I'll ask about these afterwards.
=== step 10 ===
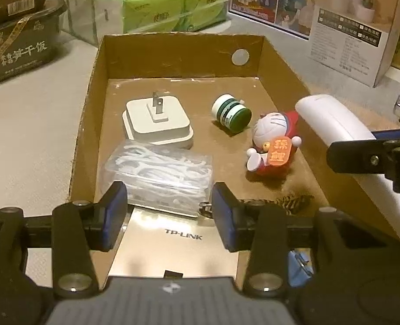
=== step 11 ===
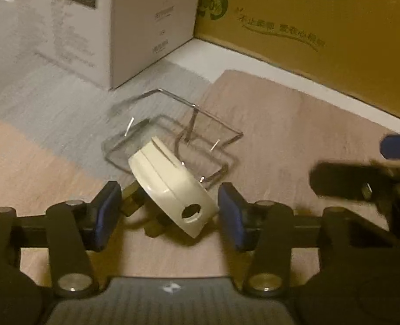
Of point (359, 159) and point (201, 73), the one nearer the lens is point (359, 159).
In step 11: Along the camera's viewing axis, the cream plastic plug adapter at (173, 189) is 13.7 cm out.
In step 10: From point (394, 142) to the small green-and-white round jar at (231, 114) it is 20.7 cm.
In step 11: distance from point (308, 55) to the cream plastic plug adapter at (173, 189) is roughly 22.7 cm
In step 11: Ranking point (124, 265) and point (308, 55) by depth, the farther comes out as point (308, 55).
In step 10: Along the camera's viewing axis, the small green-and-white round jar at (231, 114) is 33.0 cm out.
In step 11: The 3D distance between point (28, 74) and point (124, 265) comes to 18.4 cm.
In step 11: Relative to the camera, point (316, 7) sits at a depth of 26.0 cm.
